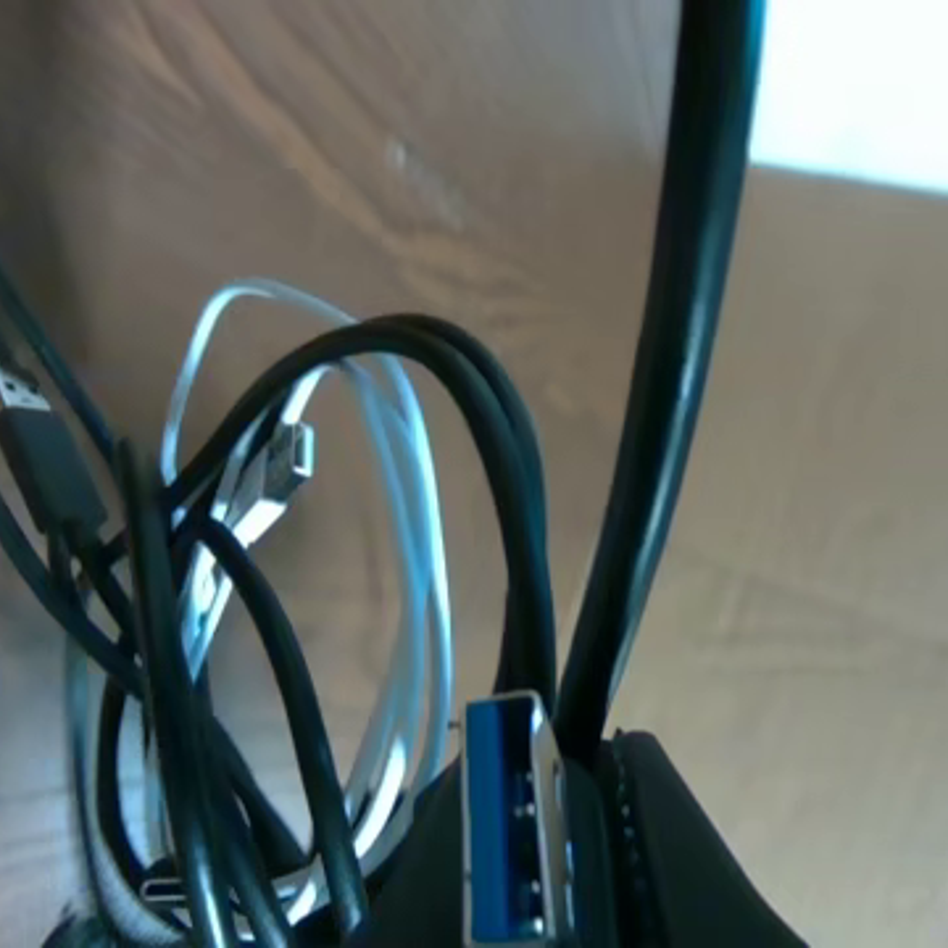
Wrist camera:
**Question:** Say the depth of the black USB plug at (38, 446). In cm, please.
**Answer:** 24.7

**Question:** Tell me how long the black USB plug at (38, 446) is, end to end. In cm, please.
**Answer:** 5.1

